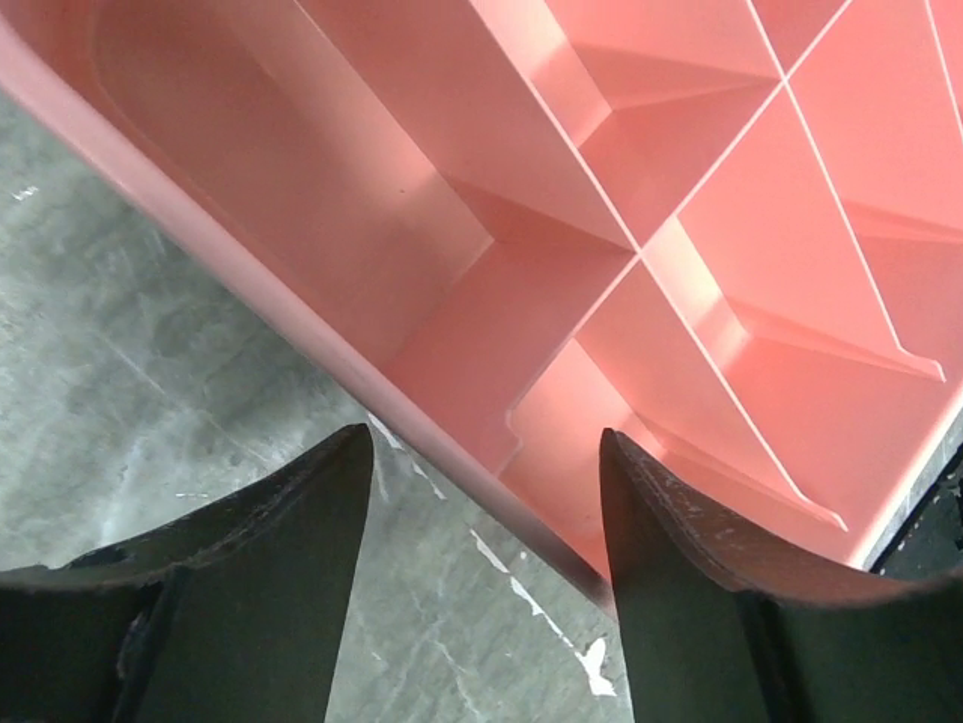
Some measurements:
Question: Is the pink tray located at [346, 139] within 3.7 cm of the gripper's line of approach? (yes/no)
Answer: No.

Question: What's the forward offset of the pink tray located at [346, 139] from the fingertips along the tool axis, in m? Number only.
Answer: 0.072

